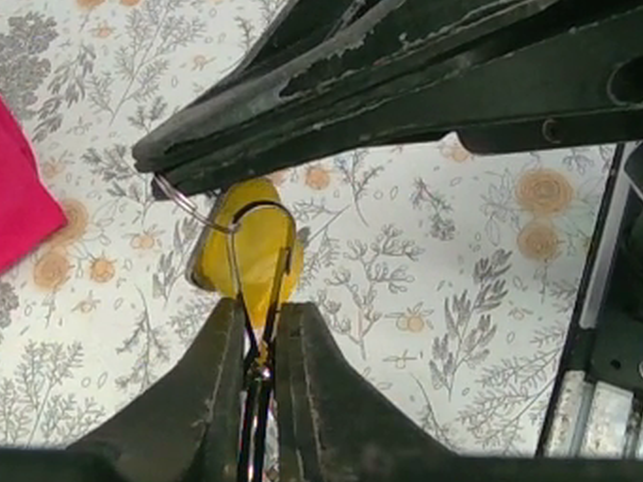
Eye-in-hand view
[INFO] pixel of the yellow-headed key: [246, 258]
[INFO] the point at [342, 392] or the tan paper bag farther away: No tan paper bag visible
